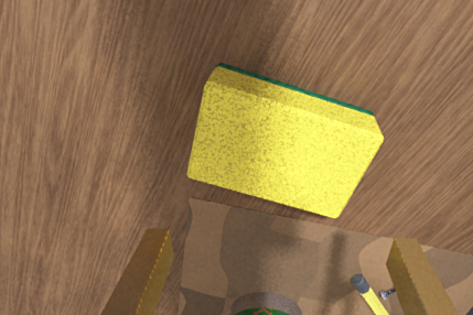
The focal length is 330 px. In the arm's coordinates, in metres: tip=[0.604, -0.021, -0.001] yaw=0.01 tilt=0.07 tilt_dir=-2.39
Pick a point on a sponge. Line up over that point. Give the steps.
Sponge: pixel (281, 141)
Spot straight below the gripper: (285, 165)
Gap right in the picture ≈ -0.002 m
Gap up in the picture ≈ 0.014 m
Picture right, in the arm's axes = (cos(yaw), sin(yaw)) = (cos(0.01), sin(0.01)) = (1.000, 0.010)
Picture up, in the arm's axes = (-sin(yaw), cos(yaw)) = (-0.010, 1.000)
Move = gap right × picture right + gap up × picture up = -0.002 × (1.000, 0.010) + 0.014 × (-0.010, 1.000) = (-0.002, 0.014) m
New position = tip + move = (0.604, -0.021) + (-0.002, 0.014) = (0.602, -0.007) m
Length of the move = √((-0.002)² + 0.014²) = 0.014 m
Lined up already (within 0.02 m)? 0.014 < 0.02, so yes
